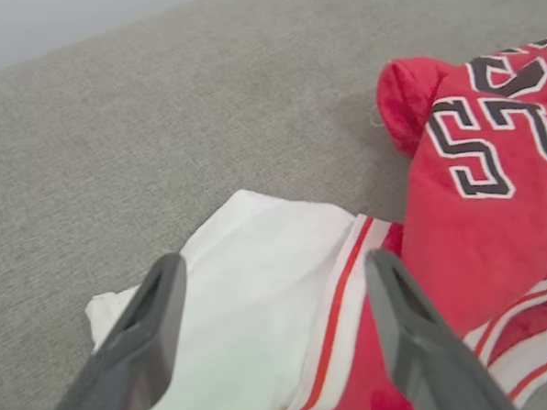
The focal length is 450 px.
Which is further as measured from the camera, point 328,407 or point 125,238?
point 125,238

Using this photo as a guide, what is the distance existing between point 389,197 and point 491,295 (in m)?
0.088

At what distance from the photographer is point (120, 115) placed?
0.938ft

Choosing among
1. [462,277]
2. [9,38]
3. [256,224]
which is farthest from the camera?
[9,38]

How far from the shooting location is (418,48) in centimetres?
33.1

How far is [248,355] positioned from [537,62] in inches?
8.46

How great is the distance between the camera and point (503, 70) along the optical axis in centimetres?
24.0

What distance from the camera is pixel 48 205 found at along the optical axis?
248mm

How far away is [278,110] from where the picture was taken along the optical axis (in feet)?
0.956

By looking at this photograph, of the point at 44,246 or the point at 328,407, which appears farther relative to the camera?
the point at 44,246

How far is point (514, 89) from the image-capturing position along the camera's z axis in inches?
9.07

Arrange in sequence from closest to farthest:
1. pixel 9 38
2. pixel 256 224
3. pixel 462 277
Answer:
pixel 462 277 → pixel 256 224 → pixel 9 38

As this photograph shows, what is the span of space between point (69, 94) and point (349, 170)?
0.620 feet

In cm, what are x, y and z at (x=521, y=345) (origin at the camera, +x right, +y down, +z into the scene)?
(12.2, 6.9, 21.8)

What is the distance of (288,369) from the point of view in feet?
0.653

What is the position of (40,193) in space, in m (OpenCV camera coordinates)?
(-0.130, -0.006, 0.252)

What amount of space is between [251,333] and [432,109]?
0.469ft

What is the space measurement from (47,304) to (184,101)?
0.483 ft

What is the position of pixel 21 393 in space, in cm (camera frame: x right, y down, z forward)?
(-11.2, 8.4, 20.0)

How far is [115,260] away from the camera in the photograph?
0.766ft

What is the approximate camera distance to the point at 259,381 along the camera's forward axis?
0.647ft

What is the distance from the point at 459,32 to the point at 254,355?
295 millimetres

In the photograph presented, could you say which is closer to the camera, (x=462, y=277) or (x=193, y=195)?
(x=462, y=277)
